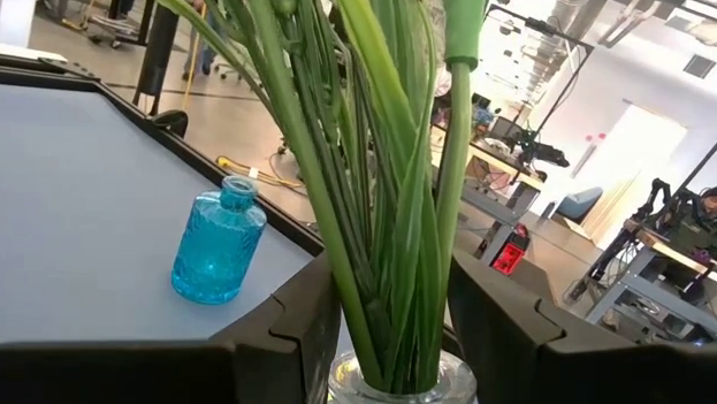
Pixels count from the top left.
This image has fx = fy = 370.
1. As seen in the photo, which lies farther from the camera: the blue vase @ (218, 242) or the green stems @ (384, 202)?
The blue vase.
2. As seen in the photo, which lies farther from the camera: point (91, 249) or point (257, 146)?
Point (257, 146).
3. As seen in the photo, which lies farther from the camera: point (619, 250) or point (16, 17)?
Point (619, 250).
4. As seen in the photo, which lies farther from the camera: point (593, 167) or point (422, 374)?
Point (593, 167).
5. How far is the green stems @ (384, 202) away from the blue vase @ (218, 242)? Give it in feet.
0.8 ft.
